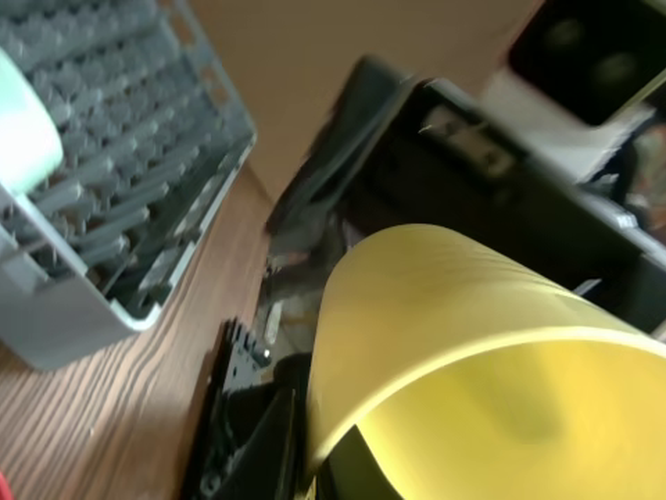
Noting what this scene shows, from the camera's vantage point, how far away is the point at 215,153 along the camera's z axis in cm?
63.5

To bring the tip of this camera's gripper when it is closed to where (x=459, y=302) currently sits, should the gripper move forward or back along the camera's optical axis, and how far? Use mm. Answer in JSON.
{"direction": "back", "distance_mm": 18}

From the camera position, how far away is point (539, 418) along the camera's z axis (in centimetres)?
11.8

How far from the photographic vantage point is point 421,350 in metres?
0.07

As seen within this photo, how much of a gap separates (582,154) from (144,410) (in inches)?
17.14

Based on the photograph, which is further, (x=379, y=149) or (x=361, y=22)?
(x=361, y=22)

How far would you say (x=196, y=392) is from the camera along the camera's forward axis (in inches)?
20.54

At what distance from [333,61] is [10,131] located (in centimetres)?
61.4

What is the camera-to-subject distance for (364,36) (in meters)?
0.76

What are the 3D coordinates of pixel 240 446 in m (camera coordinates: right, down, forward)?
(-0.106, 0.225, 0.509)

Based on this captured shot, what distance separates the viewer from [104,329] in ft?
1.07

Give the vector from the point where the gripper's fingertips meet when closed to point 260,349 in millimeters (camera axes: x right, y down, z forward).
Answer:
(-98, 107, 540)

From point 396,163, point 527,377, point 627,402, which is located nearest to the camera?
point 627,402

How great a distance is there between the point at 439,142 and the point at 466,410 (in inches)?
4.07

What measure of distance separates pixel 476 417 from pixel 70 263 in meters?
0.28

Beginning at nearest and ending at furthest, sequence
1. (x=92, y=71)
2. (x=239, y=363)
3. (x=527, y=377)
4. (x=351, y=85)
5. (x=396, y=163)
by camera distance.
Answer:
1. (x=527, y=377)
2. (x=351, y=85)
3. (x=396, y=163)
4. (x=92, y=71)
5. (x=239, y=363)

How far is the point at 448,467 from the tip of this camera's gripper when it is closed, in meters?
0.05

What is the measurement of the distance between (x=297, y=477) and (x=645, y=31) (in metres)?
0.15

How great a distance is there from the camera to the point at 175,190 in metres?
0.57

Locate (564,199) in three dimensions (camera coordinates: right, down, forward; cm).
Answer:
(8.2, -1.8, 16.3)

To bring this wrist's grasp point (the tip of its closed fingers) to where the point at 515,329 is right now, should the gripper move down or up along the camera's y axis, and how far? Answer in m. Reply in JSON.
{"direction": "up", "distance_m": 0.023}

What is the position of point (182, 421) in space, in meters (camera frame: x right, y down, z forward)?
(-0.165, 0.187, 0.483)

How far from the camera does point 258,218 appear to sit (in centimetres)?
86.1

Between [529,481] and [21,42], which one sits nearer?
[529,481]

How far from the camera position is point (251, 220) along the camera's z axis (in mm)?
826

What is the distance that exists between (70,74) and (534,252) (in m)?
0.50

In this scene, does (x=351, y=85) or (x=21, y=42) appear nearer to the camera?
(x=351, y=85)
